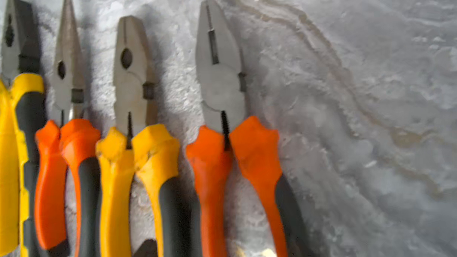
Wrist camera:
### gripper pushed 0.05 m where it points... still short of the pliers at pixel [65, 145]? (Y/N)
Y.

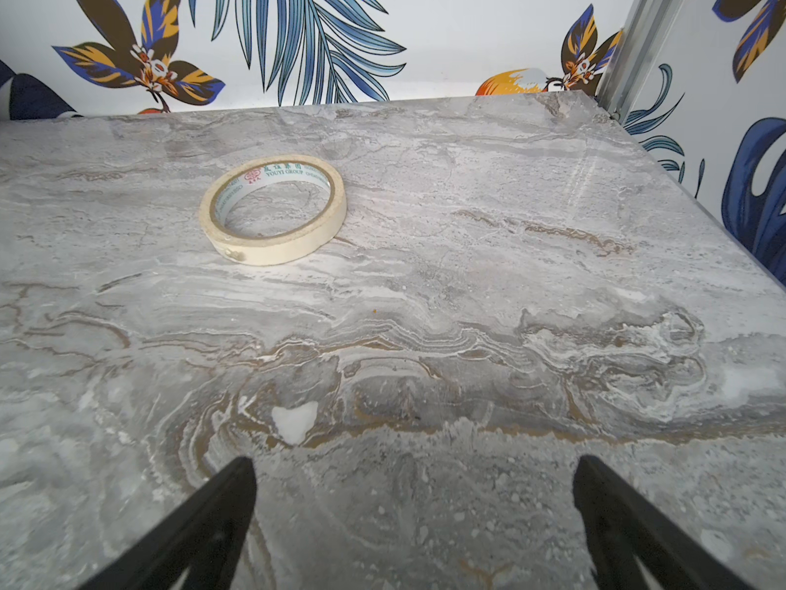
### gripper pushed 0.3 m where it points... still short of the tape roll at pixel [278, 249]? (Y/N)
N.

